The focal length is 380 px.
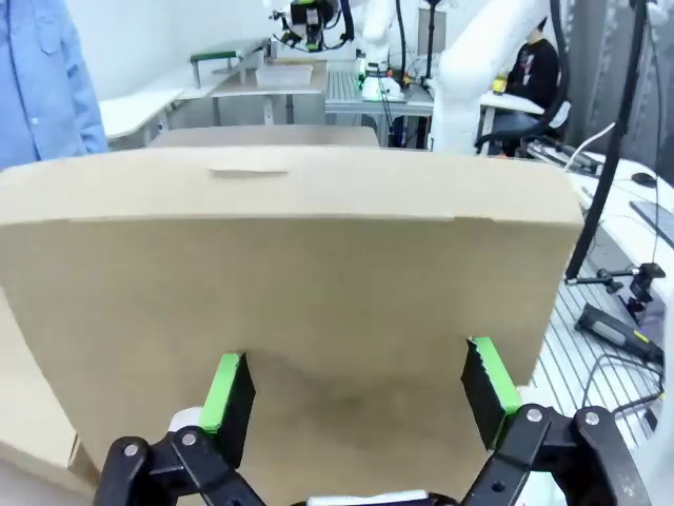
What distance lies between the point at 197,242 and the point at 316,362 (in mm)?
56

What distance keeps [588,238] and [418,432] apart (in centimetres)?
53.0

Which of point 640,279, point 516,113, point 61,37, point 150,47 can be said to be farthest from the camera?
point 150,47

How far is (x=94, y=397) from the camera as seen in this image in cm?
13.7

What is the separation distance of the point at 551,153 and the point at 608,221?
0.382 m

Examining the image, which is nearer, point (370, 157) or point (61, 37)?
point (370, 157)

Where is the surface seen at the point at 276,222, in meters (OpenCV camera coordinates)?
(-0.016, -0.009, 0.101)

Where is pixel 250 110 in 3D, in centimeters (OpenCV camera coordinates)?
(-57.5, -98.3, 236.0)

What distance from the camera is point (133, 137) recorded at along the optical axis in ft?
3.994

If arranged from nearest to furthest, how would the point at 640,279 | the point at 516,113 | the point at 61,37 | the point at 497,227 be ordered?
1. the point at 497,227
2. the point at 61,37
3. the point at 640,279
4. the point at 516,113

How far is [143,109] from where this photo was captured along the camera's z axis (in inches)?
48.70

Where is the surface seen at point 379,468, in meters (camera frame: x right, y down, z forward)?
(0.020, 0.097, 0.158)

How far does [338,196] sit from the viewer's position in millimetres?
105

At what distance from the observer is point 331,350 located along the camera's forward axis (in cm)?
12.3

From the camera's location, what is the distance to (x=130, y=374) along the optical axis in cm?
12.9

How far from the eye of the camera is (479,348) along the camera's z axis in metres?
0.118

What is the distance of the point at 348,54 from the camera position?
2714mm

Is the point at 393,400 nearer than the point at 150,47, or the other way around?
the point at 393,400

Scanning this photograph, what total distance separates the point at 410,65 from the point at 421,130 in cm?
58.0

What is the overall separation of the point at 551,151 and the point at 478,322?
1.169 m

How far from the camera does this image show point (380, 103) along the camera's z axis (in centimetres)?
170.4

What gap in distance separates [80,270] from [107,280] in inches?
0.44

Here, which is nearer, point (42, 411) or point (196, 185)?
point (196, 185)
